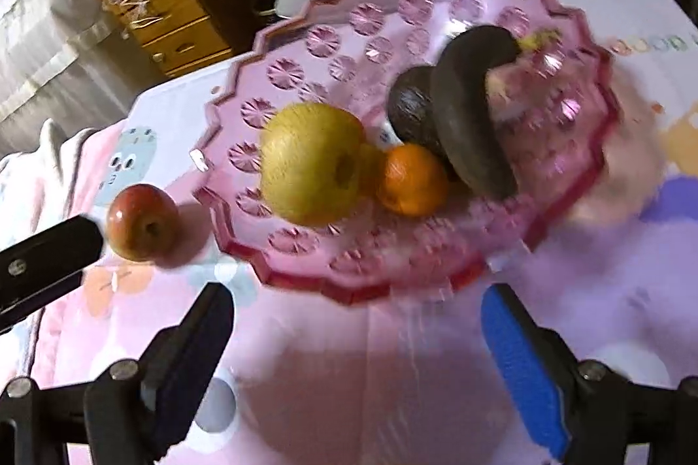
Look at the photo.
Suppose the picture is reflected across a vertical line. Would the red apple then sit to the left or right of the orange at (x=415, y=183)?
right
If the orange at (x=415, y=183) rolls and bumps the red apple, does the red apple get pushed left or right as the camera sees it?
left
